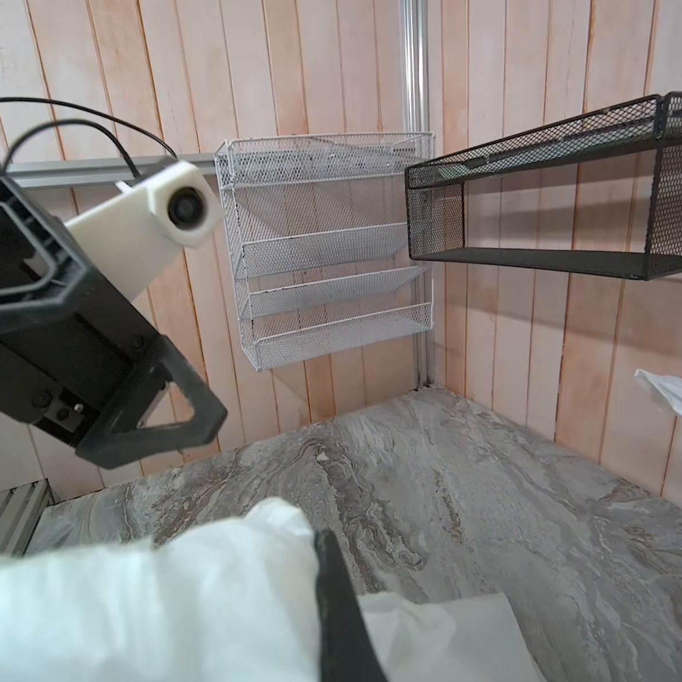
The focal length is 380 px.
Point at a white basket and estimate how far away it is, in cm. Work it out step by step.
Position in the image: (314, 207)
Edges: (229, 256), (405, 242)
Size in the image = √((405 - 229)² + (256 - 242)²) = 177 px
Physical size ≈ 29.1 cm
Distance from the camera = focal length · physical size / size in the image = 380 · 29.1 / 177 = 62.5 cm
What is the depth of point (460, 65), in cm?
62.7
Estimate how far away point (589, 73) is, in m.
0.462
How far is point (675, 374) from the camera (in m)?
0.436
